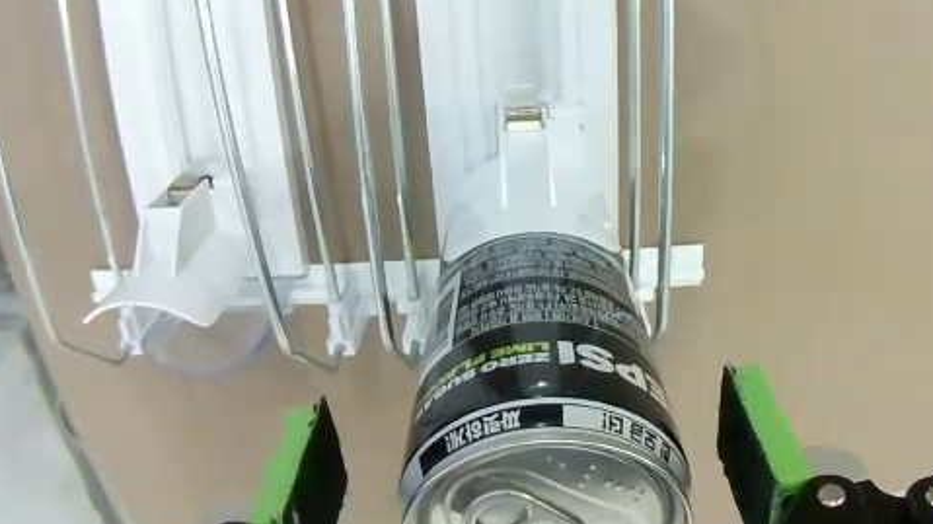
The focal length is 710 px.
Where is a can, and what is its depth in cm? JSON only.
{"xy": [544, 487], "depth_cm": 11.4}
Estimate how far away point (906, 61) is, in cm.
23.2
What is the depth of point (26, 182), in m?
0.26
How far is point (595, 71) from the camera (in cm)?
22.9
